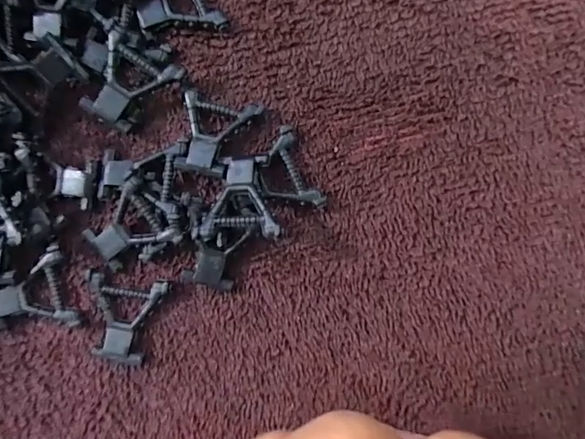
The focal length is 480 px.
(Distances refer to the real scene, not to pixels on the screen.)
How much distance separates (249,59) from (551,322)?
95mm

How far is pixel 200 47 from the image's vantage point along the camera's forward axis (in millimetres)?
115

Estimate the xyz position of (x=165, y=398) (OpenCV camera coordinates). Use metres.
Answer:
(-0.030, 0.043, 0.115)

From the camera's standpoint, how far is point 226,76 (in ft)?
0.377

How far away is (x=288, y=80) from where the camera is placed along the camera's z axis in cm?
11.5

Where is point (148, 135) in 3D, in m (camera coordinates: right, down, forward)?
(-0.035, -0.020, 0.115)

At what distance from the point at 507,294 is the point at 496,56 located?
0.057 metres

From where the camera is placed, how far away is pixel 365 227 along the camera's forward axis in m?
0.115

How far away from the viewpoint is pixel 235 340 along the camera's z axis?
0.377ft

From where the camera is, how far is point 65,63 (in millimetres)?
109

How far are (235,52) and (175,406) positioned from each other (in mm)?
86

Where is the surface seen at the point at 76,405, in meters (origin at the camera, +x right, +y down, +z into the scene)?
(-0.052, 0.044, 0.114)

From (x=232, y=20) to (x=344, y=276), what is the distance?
67 millimetres

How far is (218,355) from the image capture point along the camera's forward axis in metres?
0.115

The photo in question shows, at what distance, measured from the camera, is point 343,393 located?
0.375 feet

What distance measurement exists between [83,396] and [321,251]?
67 mm

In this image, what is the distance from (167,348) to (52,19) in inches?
3.13

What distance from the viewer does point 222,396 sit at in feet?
0.377
